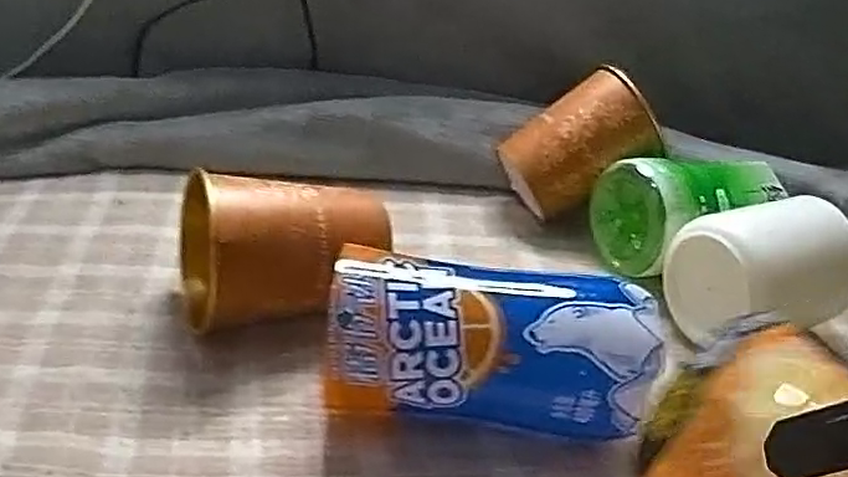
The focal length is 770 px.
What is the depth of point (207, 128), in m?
0.426
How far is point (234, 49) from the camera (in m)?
0.441
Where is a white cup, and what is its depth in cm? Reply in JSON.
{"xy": [791, 258], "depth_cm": 35.1}
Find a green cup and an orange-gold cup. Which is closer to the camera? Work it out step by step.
Green cup: at (646, 196), depth ≈ 39.4 cm
Orange-gold cup: at (260, 247), depth ≈ 29.2 cm
Comparison: 29.2 < 39.4
Closer to the camera: orange-gold cup
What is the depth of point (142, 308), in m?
0.328
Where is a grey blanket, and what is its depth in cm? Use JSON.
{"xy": [266, 123], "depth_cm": 43.1}
